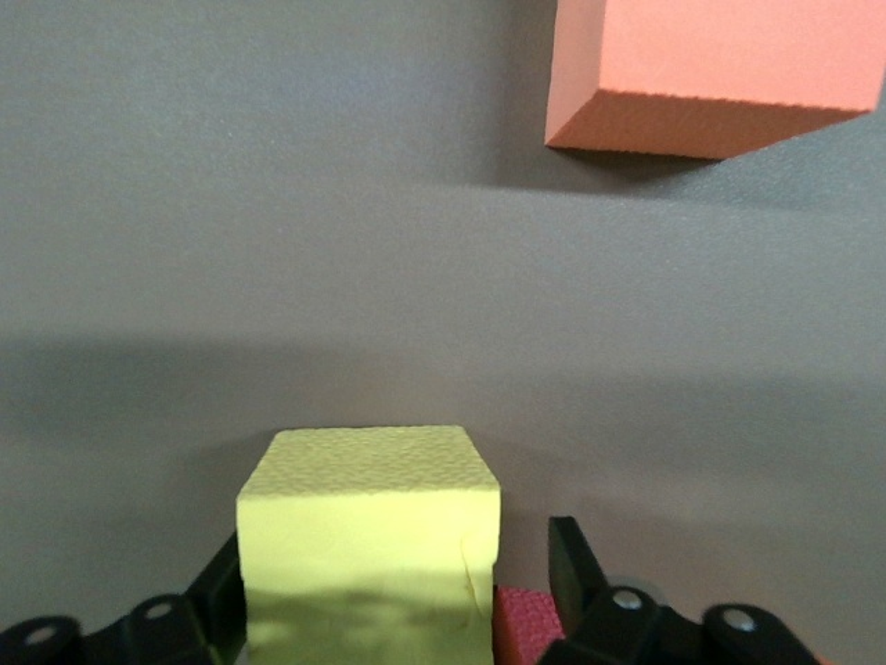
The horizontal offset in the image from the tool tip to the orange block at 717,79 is 67 mm to the right.
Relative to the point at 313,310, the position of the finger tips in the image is lower.
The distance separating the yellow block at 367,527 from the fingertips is 48 mm.
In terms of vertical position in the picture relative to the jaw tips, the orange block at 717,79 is further up.
